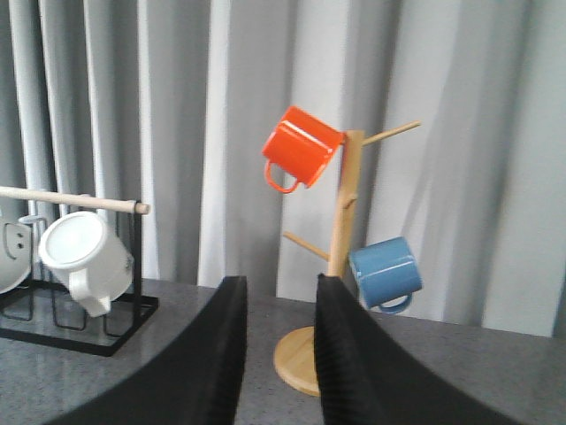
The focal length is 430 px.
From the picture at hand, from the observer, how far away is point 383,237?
2.152 ft

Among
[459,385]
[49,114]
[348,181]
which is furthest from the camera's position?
[49,114]

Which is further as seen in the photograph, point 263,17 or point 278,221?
point 278,221

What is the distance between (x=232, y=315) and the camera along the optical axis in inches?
3.68

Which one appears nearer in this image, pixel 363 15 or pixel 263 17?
pixel 363 15

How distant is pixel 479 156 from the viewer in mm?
612

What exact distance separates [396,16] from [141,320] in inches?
20.91

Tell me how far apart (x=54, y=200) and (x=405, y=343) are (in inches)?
19.57

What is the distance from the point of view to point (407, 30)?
0.57m

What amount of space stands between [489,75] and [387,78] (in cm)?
13.0

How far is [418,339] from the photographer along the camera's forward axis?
2.023 feet

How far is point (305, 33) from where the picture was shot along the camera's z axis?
59.0cm

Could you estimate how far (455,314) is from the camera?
67.5 centimetres

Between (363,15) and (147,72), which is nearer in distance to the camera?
(363,15)

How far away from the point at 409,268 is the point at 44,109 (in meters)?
0.60

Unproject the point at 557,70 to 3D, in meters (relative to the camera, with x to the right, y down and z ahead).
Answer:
(0.342, -0.162, 0.541)

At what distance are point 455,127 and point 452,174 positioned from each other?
6.5 centimetres

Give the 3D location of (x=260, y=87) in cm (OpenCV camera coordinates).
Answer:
(-2.9, -16.9, 64.3)

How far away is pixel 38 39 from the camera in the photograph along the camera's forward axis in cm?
67.1

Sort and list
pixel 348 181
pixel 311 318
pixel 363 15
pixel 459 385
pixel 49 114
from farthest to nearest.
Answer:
1. pixel 49 114
2. pixel 311 318
3. pixel 363 15
4. pixel 459 385
5. pixel 348 181

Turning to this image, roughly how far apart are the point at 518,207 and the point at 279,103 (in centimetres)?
36.6

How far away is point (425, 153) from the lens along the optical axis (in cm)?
59.3

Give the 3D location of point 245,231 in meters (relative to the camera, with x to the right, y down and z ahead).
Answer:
(-0.057, 0.048, 0.714)
